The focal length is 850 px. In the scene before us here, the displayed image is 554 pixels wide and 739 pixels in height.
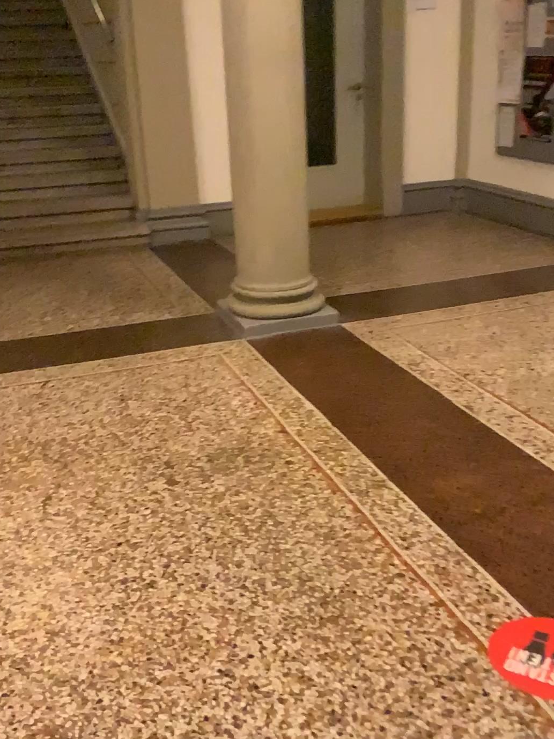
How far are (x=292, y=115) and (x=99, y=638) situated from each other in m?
2.82

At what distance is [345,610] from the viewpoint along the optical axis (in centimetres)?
222

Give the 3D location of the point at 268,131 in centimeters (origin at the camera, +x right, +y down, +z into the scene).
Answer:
(-4, -115, 413)

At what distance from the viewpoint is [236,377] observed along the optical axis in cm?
380

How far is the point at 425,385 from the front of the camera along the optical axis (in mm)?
3644

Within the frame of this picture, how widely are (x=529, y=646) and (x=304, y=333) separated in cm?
248

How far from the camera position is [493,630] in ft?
6.95

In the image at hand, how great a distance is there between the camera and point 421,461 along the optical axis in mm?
2992

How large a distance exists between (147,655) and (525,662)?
2.99 ft

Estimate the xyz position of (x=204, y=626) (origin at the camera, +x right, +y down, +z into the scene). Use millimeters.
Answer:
(-187, 659, 2180)

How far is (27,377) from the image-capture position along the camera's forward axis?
3898 mm

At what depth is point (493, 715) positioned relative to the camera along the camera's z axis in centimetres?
186

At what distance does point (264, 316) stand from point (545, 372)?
1.44 m

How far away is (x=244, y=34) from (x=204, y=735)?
126 inches

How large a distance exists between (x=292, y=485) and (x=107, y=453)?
0.72 m

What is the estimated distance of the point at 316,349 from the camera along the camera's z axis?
13.5 ft

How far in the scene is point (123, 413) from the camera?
3.47m

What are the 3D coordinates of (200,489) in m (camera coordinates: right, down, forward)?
(-0.26, 0.40, 2.85)
